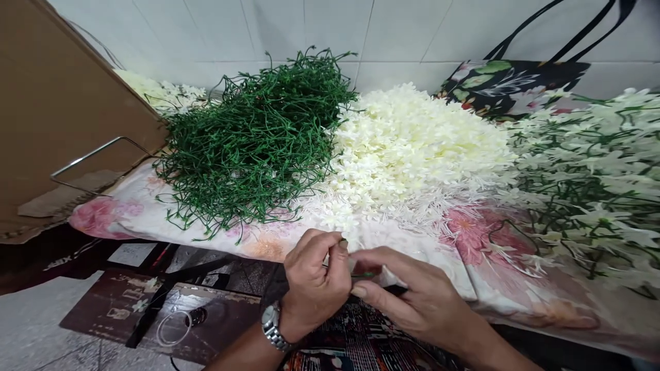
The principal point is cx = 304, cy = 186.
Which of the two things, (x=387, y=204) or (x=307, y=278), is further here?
(x=387, y=204)

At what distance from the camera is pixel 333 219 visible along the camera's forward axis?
0.824 feet

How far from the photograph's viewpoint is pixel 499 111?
1.231ft

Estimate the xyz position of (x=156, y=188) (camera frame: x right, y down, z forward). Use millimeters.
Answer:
(-295, 5, 325)

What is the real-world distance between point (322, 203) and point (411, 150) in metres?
0.179

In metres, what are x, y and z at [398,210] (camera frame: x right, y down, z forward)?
(0.150, 0.050, 0.260)

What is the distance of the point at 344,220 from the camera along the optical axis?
9.88 inches

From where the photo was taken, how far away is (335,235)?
0.538ft

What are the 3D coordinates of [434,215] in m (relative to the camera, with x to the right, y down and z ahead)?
(0.195, 0.059, 0.245)

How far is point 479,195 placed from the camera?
0.263 m

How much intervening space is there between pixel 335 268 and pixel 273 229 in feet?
0.435

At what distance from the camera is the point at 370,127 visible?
31.2cm

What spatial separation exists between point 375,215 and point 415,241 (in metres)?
0.069

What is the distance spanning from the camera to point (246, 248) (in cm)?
24.4

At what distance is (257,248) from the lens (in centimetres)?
24.3

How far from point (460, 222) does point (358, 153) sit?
0.697 ft

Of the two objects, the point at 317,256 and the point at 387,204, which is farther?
the point at 387,204

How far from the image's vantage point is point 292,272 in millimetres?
141

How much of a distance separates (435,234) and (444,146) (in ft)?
0.576

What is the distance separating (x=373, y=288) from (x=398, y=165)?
0.759 feet
